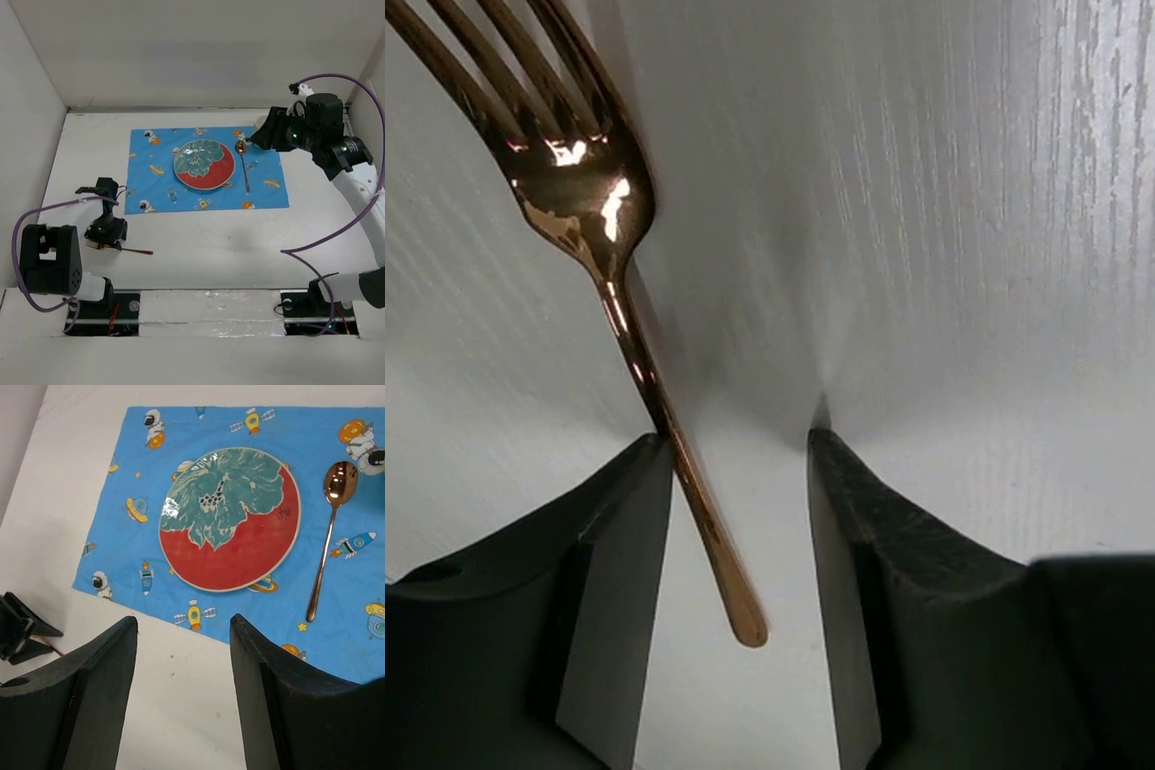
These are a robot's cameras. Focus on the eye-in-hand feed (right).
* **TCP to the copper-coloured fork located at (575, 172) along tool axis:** 7 mm
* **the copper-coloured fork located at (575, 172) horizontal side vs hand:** Left
